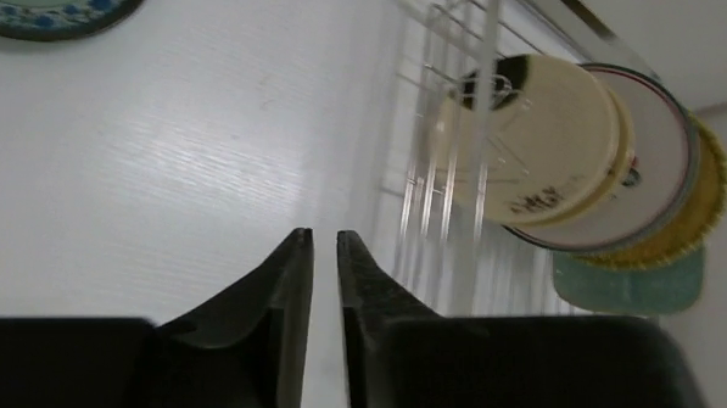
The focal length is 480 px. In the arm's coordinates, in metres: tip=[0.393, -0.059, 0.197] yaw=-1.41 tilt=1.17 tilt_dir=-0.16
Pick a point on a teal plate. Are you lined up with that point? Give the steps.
Teal plate: at (663, 290)
Spot straight below the gripper: (156, 255)
Offset right in the picture: about 0.422 m
Offset up in the picture: about -0.031 m
Picture right, in the arm's axes = (cos(yaw), sin(yaw)) = (cos(-1.41), sin(-1.41)) = (0.160, -0.987)
Picture up, in the arm's axes = (-sin(yaw), cos(yaw)) = (0.987, 0.160)
Move = offset right * picture right + offset up * picture up = 0.422 * (0.160, -0.987) + (-0.031) * (0.987, 0.160) = (0.037, -0.421) m
New position = tip + move = (0.393, -0.059) + (0.037, -0.421) = (0.430, -0.480) m
Distance to move = sqrt(0.037^2 + (-0.421)^2) = 0.423 m
Lined up (within 0.02 m)? 0.423 >= 0.02, so no
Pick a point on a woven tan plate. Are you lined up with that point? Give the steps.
Woven tan plate: at (682, 235)
Spot straight below the gripper: (156, 255)
Offset right in the picture: about 0.417 m
Offset up in the picture: about 0.017 m
Picture right, in the arm's axes = (cos(yaw), sin(yaw)) = (cos(-1.41), sin(-1.41)) = (0.160, -0.987)
Picture up, in the arm's axes = (-sin(yaw), cos(yaw)) = (0.987, 0.160)
Move = offset right * picture right + offset up * picture up = 0.417 * (0.160, -0.987) + 0.017 * (0.987, 0.160) = (0.083, -0.409) m
New position = tip + move = (0.393, -0.059) + (0.083, -0.409) = (0.476, -0.468) m
Distance to move = sqrt(0.083^2 + (-0.409)^2) = 0.417 m
Lined up (within 0.02 m)? 0.417 >= 0.02, so no
